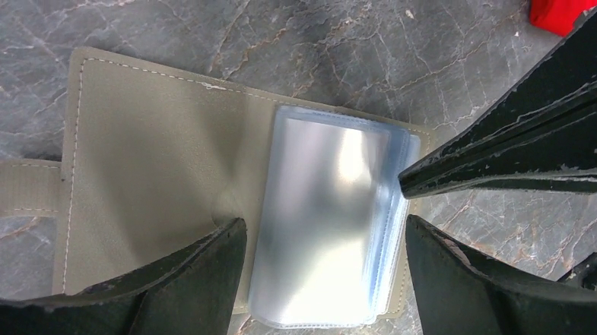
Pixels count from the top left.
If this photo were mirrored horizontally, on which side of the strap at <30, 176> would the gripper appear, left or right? Left.
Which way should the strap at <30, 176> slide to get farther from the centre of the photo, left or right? Left.
